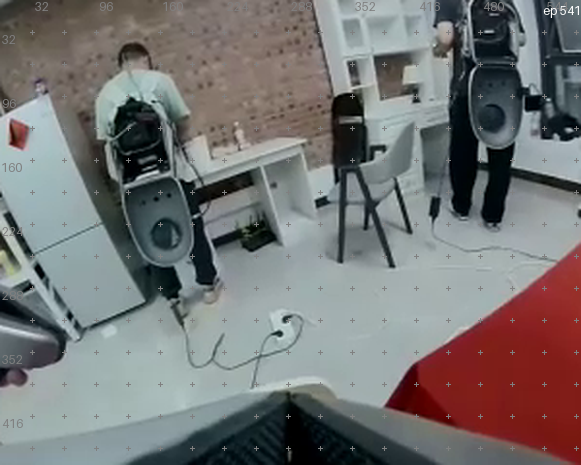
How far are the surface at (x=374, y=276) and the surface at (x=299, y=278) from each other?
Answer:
around 1.5 ft
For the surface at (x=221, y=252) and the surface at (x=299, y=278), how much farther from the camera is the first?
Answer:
around 1.9 ft
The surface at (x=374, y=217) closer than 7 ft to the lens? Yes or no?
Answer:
yes
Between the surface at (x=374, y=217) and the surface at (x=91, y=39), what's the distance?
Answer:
around 7.9 ft
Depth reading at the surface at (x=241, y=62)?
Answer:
around 7.3 ft
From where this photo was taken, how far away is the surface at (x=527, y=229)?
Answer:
around 5.4 ft
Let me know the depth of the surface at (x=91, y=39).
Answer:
around 5.8 ft
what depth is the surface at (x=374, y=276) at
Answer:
around 5.4 ft
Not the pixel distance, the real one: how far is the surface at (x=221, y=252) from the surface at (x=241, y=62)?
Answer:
around 5.2 ft
